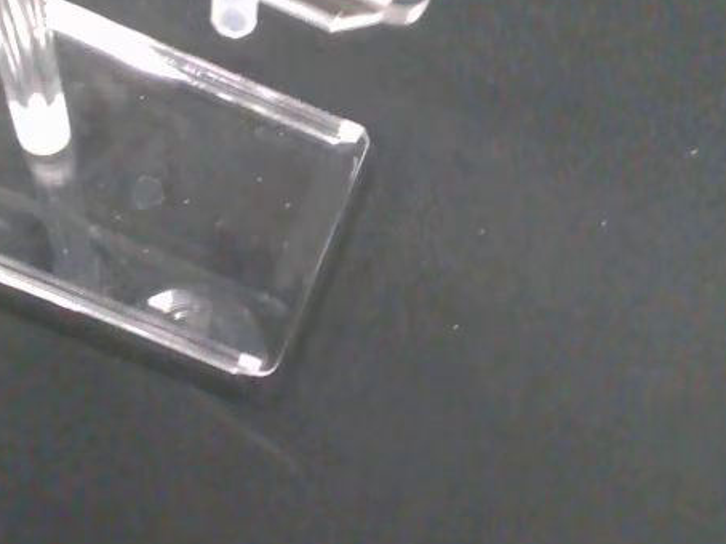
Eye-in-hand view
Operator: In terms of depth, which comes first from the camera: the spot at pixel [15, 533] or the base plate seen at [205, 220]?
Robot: spot at pixel [15, 533]
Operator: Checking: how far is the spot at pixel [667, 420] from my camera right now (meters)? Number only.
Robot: 0.335
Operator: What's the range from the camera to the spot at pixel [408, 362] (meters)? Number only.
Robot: 0.324
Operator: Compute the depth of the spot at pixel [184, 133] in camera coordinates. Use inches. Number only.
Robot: 13.2
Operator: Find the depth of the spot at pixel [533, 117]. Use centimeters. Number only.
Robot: 36.7
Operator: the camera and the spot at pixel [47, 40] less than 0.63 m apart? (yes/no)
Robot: yes
